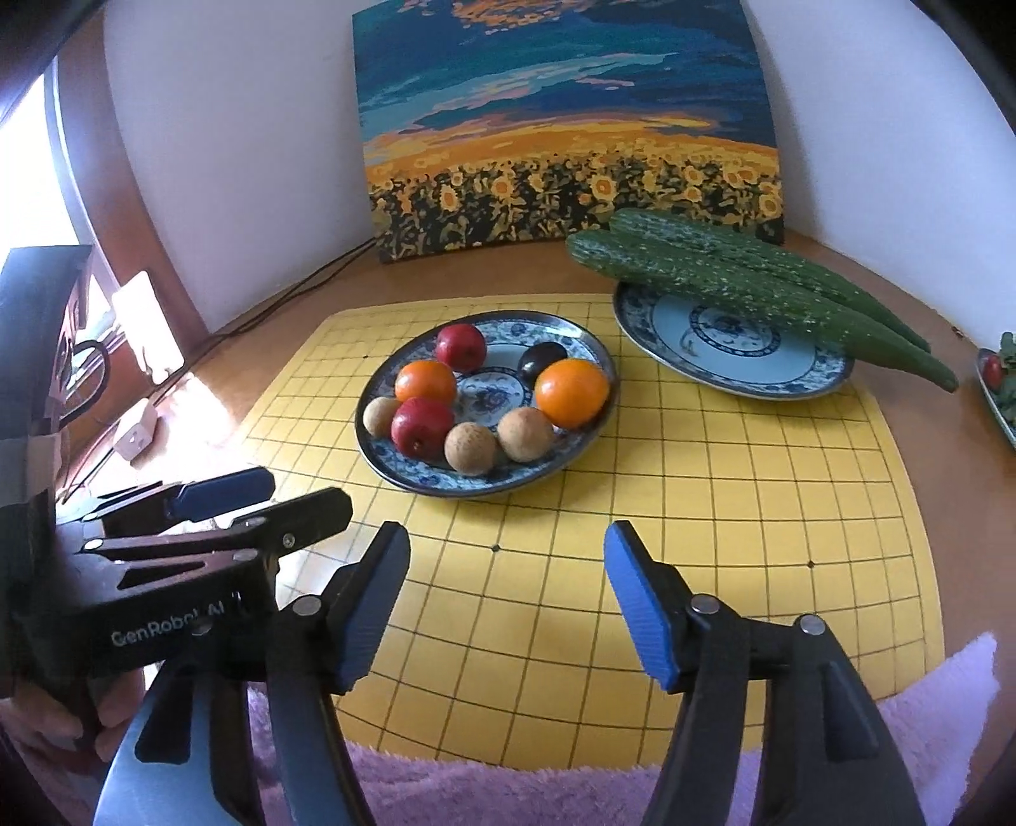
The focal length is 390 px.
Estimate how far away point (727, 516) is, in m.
0.151
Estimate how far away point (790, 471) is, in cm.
15.7
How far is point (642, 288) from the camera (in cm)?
26.6
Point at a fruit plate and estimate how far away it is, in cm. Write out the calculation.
Position in the image: (492, 391)
Endpoints: (357, 438), (615, 368)
Size in pixels = sqrt((615 - 357)**2 + (438 - 368)**2) = 267 px
True size ~ 14.5 cm
Depth = focal length * true size / size in pixels = 390 * 14.5 / 267 = 21.2 cm
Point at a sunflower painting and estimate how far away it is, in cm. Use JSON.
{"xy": [509, 119], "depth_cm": 33.1}
